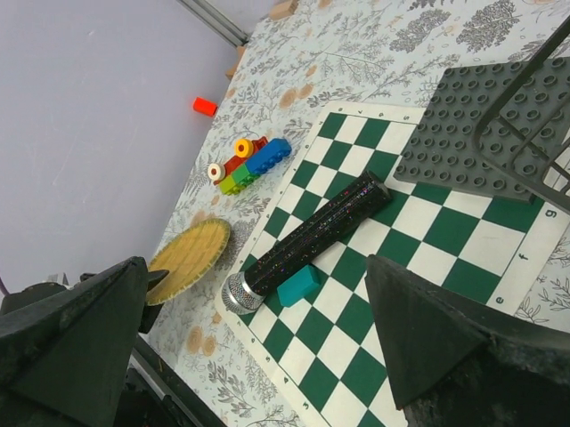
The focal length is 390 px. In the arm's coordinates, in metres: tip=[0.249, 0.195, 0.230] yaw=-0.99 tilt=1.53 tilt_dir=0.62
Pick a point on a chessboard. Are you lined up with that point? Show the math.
Chessboard: pixel (337, 354)
Spot straight below the gripper: (490, 370)
Offset right in the image ~ -0.127 m
Offset up in the image ~ 0.040 m
Image right, in the arm's axes = (cos(yaw), sin(yaw)) = (cos(-0.99), sin(-0.99)) = (0.549, -0.836)
Image up, in the arm's axes = (-sin(yaw), cos(yaw)) = (0.836, 0.549)
Move = offset right * image right + offset up * image up = -0.127 * (0.549, -0.836) + 0.040 * (0.836, 0.549) = (-0.036, 0.128) m
Goal = tip + move = (0.249, 0.195) + (-0.036, 0.128) = (0.213, 0.323) m
Length of the move = sqrt((-0.036)**2 + 0.128**2) = 0.133 m
Lined up (within 0.02 m)? 0.133 >= 0.02, so no
